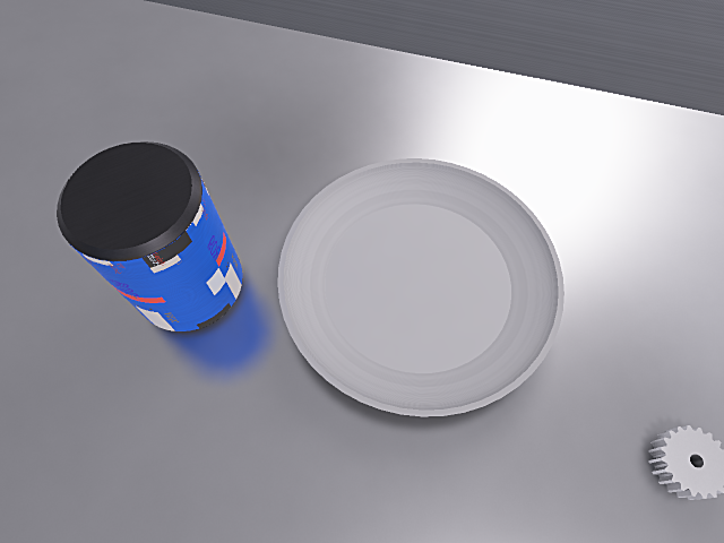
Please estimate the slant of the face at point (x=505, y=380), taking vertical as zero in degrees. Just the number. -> 52
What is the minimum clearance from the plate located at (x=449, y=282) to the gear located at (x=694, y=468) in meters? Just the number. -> 0.080
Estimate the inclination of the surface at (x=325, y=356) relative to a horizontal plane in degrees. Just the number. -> 34
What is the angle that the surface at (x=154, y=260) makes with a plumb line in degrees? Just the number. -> 0
